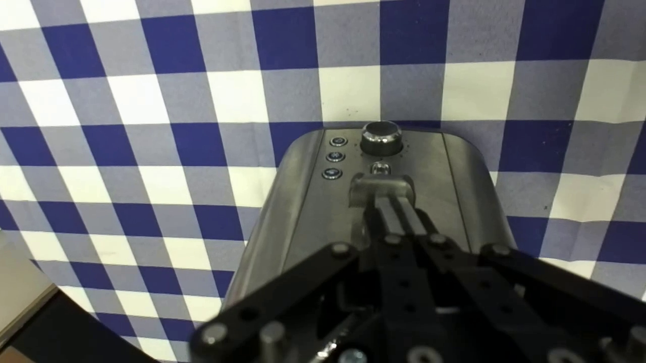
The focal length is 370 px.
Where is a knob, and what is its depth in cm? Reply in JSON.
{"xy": [382, 144], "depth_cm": 21.8}
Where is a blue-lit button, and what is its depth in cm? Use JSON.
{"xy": [333, 173], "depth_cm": 21.2}
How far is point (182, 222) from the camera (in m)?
0.36
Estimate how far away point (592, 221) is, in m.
0.28
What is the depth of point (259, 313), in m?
0.09
